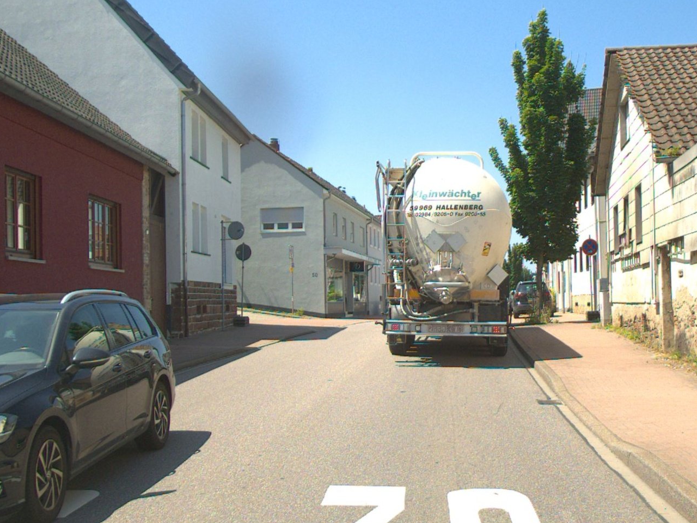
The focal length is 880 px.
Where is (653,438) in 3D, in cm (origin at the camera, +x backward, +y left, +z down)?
(-817, -291, 161)

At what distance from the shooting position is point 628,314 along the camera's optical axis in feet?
70.9

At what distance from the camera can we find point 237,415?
10.6 meters

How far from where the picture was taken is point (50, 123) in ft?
55.0

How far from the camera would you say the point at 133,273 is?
71.6 feet

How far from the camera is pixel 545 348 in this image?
18.6m

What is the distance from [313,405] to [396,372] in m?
4.22

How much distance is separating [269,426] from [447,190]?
760 cm

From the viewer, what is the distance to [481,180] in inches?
636

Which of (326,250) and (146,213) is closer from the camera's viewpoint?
(146,213)

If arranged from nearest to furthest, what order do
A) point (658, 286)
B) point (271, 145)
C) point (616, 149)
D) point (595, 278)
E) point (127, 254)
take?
point (658, 286), point (127, 254), point (616, 149), point (595, 278), point (271, 145)

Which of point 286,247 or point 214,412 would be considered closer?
point 214,412

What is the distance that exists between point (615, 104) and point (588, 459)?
16.7 m

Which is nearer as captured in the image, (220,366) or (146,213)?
(220,366)

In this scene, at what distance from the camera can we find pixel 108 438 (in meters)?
6.98

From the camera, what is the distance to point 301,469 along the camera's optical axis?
7.22 metres

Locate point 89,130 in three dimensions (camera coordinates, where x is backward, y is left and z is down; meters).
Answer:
(-17.34, 4.95, -2.39)

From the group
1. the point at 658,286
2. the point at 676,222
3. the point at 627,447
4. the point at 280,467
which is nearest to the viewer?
the point at 280,467

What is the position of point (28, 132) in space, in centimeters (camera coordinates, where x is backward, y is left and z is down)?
(-1600, 562, -217)

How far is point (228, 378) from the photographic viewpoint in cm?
1502

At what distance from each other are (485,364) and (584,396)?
4992mm

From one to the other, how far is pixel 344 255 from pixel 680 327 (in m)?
35.7

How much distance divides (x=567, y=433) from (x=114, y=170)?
14.3 meters
